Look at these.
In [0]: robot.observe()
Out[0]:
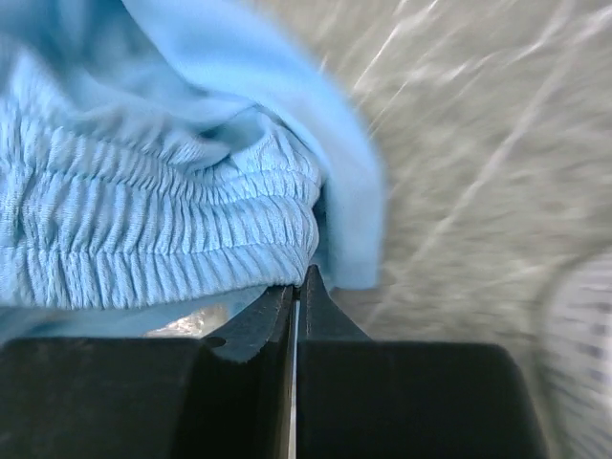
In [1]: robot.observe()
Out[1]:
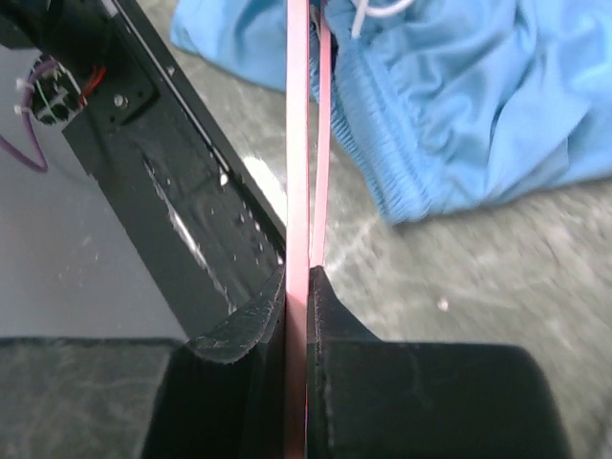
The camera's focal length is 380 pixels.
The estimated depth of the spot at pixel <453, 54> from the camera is 0.270 m.
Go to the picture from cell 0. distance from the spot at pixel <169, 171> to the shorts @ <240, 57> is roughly 0.078 m
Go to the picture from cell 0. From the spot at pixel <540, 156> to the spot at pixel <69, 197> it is 0.281 m.
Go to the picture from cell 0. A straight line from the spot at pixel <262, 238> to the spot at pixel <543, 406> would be 0.234 m long.
